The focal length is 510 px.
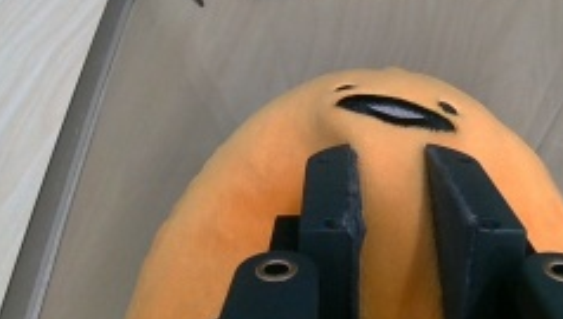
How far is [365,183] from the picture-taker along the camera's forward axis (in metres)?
0.099

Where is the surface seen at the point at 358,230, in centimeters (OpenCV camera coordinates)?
(1.2, 1.1, 8.2)

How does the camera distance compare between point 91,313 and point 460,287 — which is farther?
point 91,313

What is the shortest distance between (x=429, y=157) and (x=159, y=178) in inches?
3.99

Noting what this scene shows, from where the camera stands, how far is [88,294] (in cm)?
12.8

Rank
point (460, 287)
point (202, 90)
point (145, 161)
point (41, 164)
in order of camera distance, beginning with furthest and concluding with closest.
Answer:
point (41, 164), point (202, 90), point (145, 161), point (460, 287)

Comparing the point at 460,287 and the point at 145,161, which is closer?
the point at 460,287

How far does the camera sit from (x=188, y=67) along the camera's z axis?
7.60 inches

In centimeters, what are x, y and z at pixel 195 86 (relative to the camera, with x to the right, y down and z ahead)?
(-3.2, -2.8, 19.9)

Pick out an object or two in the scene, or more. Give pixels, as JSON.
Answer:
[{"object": "orange plush toy", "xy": [505, 185]}]

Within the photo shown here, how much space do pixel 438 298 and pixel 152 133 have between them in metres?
0.113

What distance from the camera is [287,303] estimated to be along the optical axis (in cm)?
6.5

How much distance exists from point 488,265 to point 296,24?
14.9cm

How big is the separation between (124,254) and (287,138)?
0.056m

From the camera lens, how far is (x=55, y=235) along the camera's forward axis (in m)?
0.128

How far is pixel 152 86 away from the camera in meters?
0.171

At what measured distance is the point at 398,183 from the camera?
0.323 feet

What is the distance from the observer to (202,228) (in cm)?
11.4
